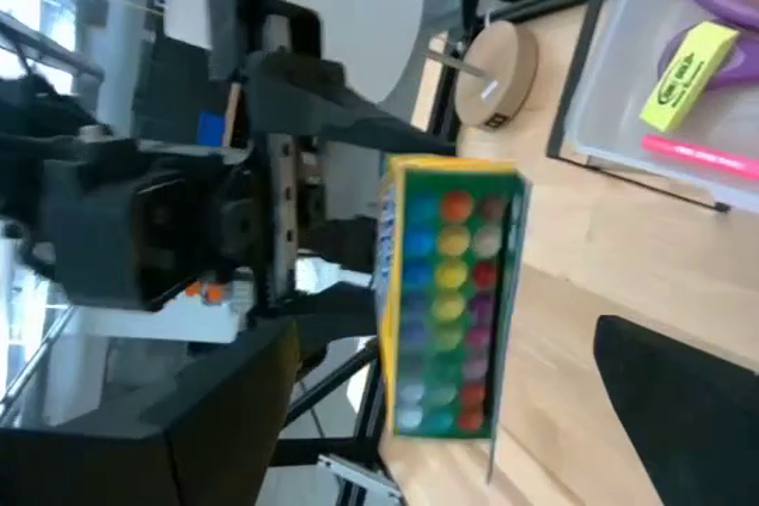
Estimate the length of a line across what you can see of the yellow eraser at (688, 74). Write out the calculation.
True size: about 2.0 cm
Edges: (670, 63), (704, 84)
Size in the image = sqrt((704 - 670)^2 + (84 - 63)^2) = 40 px
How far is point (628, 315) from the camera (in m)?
0.41
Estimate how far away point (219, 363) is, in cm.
7.9
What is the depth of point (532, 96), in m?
0.57
